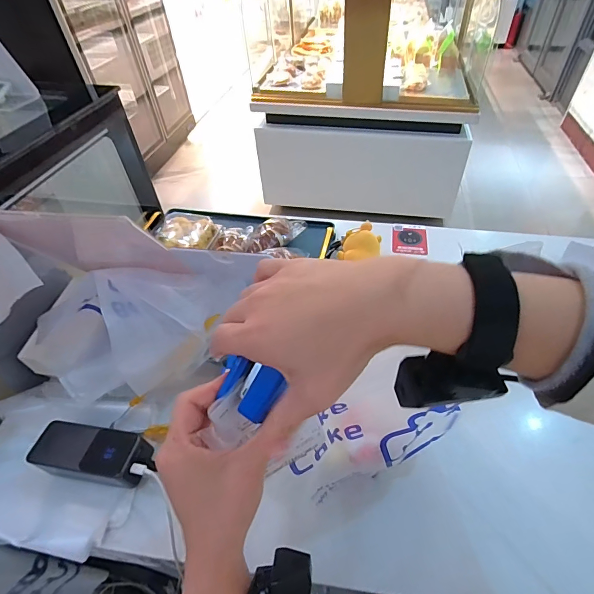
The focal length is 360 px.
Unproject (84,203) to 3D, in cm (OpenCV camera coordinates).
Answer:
(-48.1, -21.5, 88.6)

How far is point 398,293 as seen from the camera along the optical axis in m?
0.18

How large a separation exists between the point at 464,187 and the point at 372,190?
0.60 m

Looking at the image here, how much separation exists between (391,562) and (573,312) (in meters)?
0.37

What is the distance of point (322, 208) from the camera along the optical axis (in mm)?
2367

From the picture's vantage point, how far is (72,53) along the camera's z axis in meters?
1.96

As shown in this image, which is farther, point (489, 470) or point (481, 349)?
point (489, 470)

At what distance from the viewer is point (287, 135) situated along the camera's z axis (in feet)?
6.70

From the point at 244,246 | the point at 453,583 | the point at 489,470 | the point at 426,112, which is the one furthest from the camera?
the point at 426,112

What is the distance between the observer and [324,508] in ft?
1.38

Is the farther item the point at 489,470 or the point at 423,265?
the point at 489,470

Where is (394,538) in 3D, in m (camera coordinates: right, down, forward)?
(0.118, 0.286, 0.416)

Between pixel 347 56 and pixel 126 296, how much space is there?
1.68 metres

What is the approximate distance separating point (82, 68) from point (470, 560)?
2.56 metres

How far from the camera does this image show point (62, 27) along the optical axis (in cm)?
188.3

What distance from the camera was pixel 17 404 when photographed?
1.752 ft

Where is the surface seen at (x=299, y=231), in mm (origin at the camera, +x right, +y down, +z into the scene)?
(11, -137, 766)

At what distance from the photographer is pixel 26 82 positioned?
25.11 inches

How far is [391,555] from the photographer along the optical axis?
0.41 metres

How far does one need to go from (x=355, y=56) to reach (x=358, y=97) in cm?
17.5

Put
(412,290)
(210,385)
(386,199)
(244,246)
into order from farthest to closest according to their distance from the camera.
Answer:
(386,199) > (244,246) > (210,385) > (412,290)

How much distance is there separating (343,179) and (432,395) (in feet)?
7.11

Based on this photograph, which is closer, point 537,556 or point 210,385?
point 210,385
